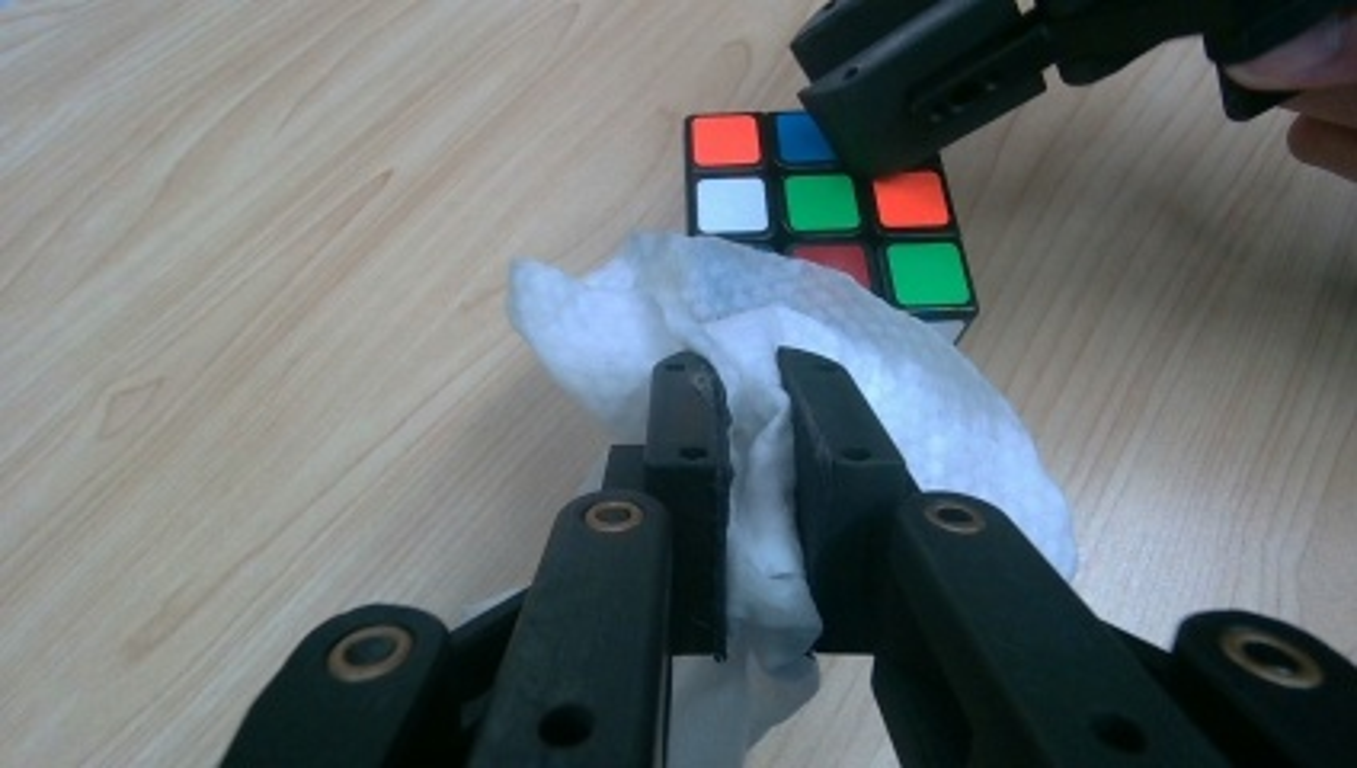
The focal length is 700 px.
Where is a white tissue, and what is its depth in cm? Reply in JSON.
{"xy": [721, 299], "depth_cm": 11.1}
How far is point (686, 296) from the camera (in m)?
0.11
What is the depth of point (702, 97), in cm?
23.6
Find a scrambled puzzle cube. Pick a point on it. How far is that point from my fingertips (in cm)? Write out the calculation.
Where the fingertips would meet: at (741, 424), depth ≈ 11.2 cm
Scrambled puzzle cube: at (779, 200), depth ≈ 14.5 cm
Ahead = object depth − fingertip depth = 14.5 − 11.2 = 3.3 cm
Right of the fingertips ≈ 1.1 cm
Down from the fingertips ≈ -4.5 cm
Total distance = √(ahead² + right² + down²) = √(3.3² + 1.1² + (-4.5)²) = 5.7 cm
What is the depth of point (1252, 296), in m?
0.20
